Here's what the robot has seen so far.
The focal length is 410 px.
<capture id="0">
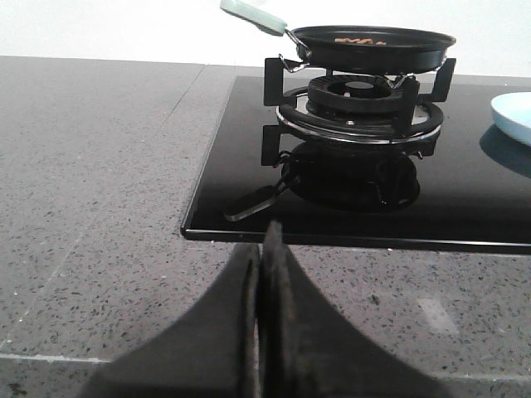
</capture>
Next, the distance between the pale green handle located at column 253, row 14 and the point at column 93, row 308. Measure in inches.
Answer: Around 10.8 inches
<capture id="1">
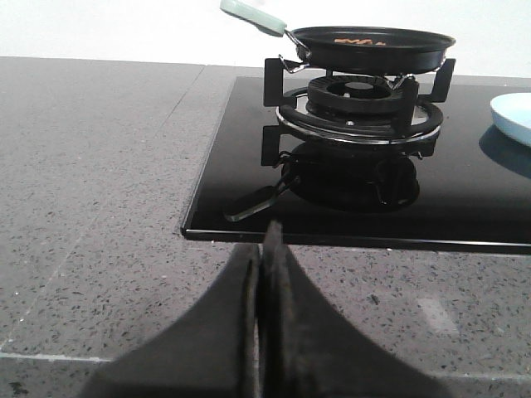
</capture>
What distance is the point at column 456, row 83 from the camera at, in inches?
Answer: Around 25.4 inches
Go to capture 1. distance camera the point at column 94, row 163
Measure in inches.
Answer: Around 13.4 inches
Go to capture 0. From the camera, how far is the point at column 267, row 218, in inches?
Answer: Around 10.5 inches
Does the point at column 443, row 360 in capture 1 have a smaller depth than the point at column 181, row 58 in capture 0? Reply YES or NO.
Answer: YES
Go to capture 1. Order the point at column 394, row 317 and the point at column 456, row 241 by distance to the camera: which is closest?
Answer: The point at column 394, row 317
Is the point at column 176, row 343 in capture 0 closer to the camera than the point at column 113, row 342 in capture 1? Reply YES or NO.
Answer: YES
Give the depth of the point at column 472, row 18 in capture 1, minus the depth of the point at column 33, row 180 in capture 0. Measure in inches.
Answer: 14.1 inches
